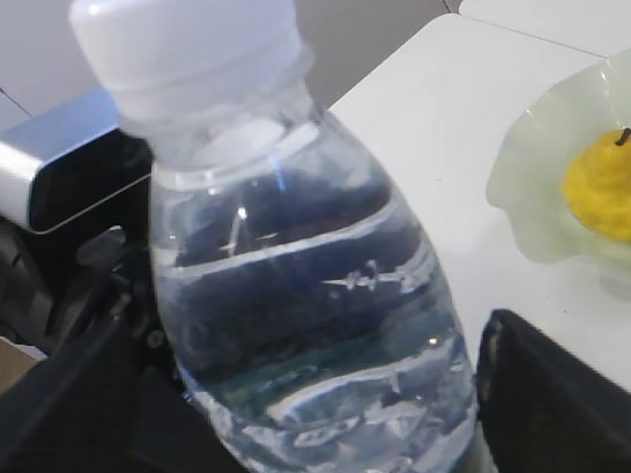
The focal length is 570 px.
What's the distance to pixel (402,6) from the camera position? Tell me briefly.
=> Its depth is about 120.3 cm.
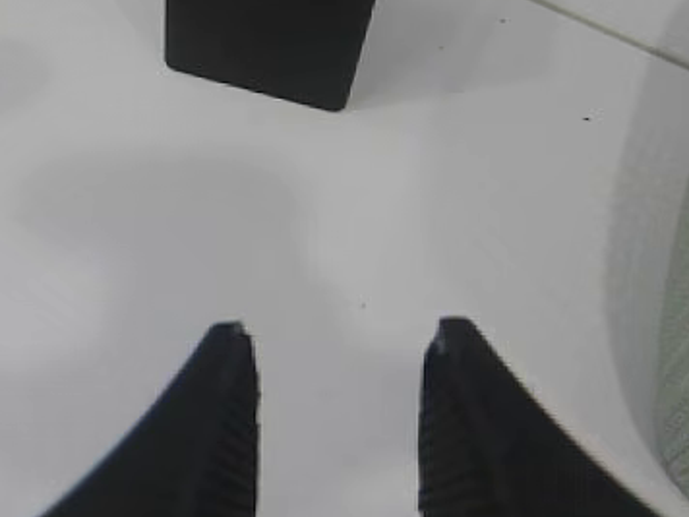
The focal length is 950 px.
What's the distance to pixel (401,66) from the camera position? Tell me briefly.
=> Its depth is about 38.7 cm.
